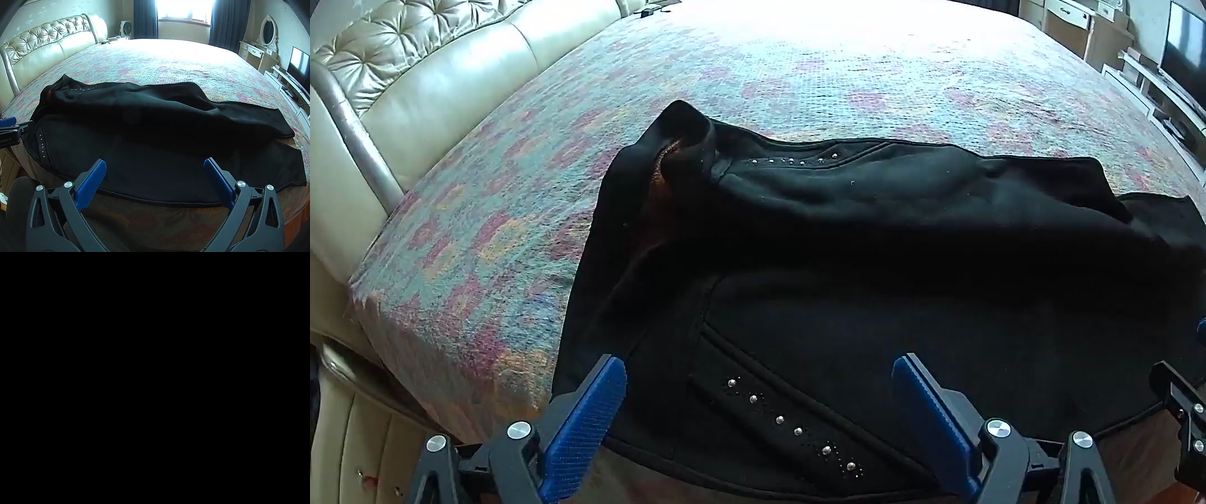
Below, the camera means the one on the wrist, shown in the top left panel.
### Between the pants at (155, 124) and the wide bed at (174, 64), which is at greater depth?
I think the wide bed.

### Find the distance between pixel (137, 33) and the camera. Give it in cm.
235.7 cm or so.

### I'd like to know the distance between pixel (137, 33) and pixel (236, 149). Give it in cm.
Roughly 331.0 cm.

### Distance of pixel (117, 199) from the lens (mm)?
Roughly 126 mm from the viewpoint.

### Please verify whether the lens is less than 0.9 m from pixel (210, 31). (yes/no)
no

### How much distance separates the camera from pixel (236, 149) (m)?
Pixel (236, 149) sits about 0.174 m away.

